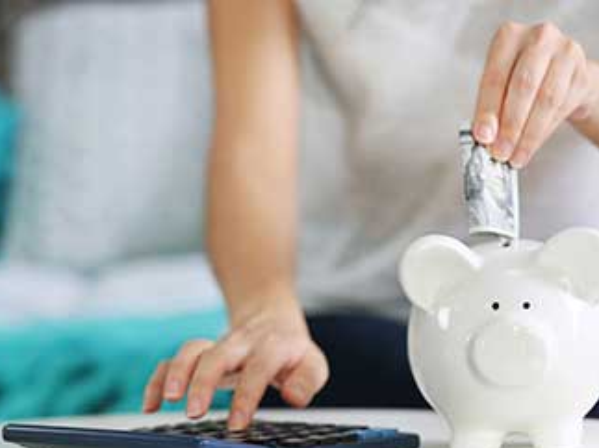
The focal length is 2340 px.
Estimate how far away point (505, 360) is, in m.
1.17
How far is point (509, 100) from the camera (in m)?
1.23
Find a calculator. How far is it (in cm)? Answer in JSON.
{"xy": [210, 447], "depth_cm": 112.5}
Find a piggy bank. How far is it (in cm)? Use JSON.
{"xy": [510, 336], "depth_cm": 116.9}
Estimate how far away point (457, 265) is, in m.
1.20
